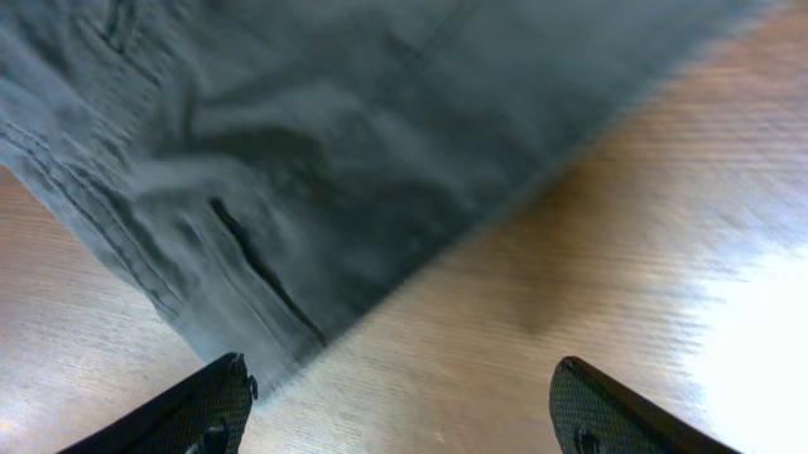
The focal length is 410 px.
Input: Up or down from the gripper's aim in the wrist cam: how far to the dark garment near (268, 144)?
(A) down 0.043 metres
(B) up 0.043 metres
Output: (B)
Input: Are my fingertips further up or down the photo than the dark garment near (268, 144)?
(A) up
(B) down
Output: (B)
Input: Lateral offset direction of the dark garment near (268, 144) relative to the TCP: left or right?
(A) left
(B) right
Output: (A)
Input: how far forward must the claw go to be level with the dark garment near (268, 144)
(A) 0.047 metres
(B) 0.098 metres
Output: (A)
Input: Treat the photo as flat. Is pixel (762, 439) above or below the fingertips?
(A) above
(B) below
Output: (B)
